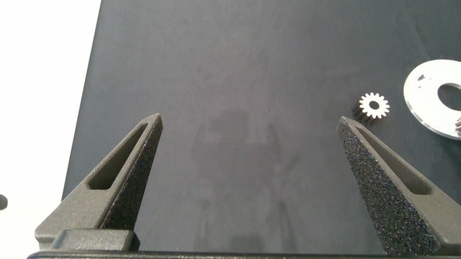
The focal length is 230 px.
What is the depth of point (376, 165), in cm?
9.2
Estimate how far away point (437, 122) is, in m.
0.349
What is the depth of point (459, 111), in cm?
35.2
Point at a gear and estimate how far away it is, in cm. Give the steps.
Position in the image: (372, 108)
Opposite edges: (356, 106), (389, 106)
Size in the image = 389 - 356 = 33 px
Actual size ≈ 4.6 cm
Depth = focal length · actual size / size in the image = 230 · 4.6 / 33 = 32.1 cm
